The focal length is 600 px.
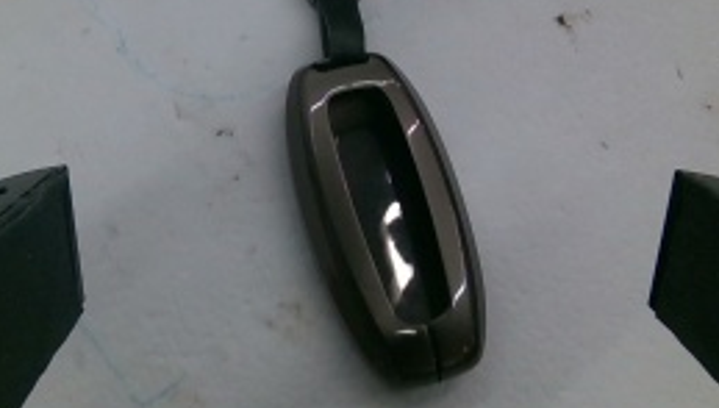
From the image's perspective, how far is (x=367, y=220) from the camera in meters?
0.15

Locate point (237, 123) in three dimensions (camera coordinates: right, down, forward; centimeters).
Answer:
(-3.6, -2.4, 17.4)

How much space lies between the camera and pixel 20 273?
2.91 inches

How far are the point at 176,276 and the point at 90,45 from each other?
78mm

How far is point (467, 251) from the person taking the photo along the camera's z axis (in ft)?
0.51

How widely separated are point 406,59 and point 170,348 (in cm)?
10.9

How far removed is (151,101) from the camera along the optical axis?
0.17 m

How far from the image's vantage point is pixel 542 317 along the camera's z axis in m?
0.17

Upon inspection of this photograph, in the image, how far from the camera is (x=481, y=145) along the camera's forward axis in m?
0.18

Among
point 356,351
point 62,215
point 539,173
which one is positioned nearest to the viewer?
point 62,215

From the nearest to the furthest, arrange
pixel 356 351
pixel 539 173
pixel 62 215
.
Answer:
pixel 62 215
pixel 356 351
pixel 539 173

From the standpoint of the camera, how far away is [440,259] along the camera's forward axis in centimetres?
15.2

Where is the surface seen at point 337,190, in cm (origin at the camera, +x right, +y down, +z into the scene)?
(-0.6, -0.4, 15.3)

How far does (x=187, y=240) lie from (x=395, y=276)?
58 mm

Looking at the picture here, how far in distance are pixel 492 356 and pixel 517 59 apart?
91mm

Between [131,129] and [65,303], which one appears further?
[131,129]

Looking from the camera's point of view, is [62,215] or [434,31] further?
[434,31]

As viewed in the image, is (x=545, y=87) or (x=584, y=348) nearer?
(x=584, y=348)

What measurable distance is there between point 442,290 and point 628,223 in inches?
2.53

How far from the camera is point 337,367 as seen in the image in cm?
15.7

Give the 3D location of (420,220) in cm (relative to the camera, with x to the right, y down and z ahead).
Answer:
(1.5, 0.4, 15.5)

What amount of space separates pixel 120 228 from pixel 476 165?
102mm

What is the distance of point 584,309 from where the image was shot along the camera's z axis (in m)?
0.17
